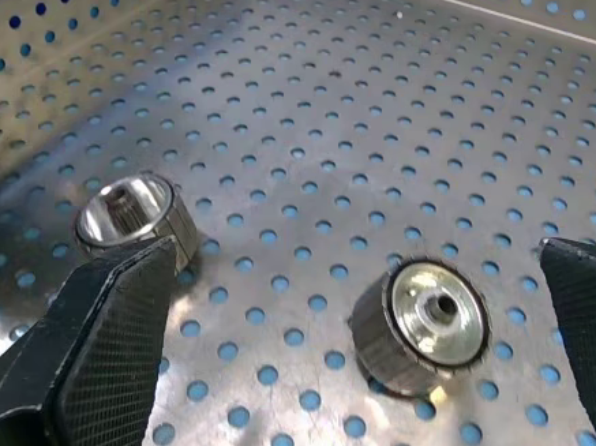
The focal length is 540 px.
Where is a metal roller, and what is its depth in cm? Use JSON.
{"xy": [419, 322], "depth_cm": 15.2}
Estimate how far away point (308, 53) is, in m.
0.29
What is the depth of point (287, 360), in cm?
17.1
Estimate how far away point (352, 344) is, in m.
0.18
